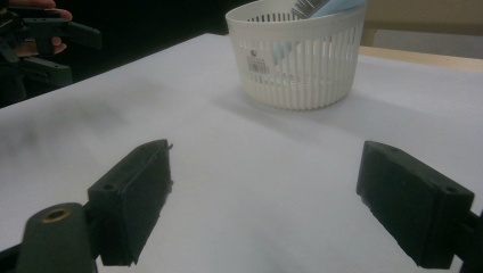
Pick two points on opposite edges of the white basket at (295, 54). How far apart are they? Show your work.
Physical size ~ 13.6 cm
Edge pixels: (235, 51), (355, 59)
Apparent size = sqrt((355 - 235)**2 + (59 - 51)**2) = 120 px
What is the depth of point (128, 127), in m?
0.323
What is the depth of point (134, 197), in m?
0.070
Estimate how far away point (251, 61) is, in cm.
28.3
